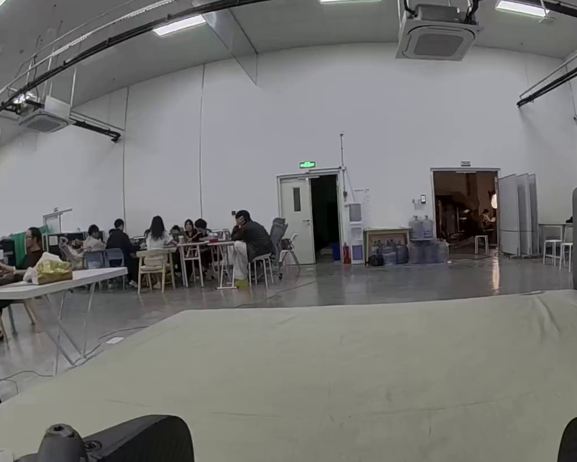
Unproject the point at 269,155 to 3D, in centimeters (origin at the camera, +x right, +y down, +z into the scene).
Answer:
(-46.8, -168.1, 717.6)

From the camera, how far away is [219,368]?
874 millimetres

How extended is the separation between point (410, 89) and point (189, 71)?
503.6 cm

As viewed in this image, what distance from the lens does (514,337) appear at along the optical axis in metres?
0.781

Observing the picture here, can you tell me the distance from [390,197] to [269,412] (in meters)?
6.369

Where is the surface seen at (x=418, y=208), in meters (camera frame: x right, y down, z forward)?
(2.682, -0.502, 6.355)

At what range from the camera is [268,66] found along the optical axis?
710.6 centimetres

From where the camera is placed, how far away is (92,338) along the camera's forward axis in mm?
3058

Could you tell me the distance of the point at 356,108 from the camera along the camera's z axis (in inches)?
259.04

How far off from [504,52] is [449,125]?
2221 mm

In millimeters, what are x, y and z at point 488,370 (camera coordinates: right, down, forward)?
(474, 343, 632)

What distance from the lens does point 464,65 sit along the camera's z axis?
567.3cm

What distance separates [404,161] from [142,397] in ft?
21.497

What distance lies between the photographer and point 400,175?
6.403 meters

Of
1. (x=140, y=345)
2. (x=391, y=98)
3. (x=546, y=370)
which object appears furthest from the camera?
(x=391, y=98)

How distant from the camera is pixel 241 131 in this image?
7218 millimetres

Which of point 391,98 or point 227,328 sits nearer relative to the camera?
point 227,328

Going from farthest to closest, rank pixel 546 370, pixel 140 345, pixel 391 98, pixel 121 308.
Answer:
pixel 391 98 > pixel 121 308 > pixel 140 345 > pixel 546 370

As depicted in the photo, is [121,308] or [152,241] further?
[152,241]

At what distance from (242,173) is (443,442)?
712.5 centimetres

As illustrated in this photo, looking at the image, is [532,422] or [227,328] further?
[227,328]

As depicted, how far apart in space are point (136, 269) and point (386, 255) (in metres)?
5.089

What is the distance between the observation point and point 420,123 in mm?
6152
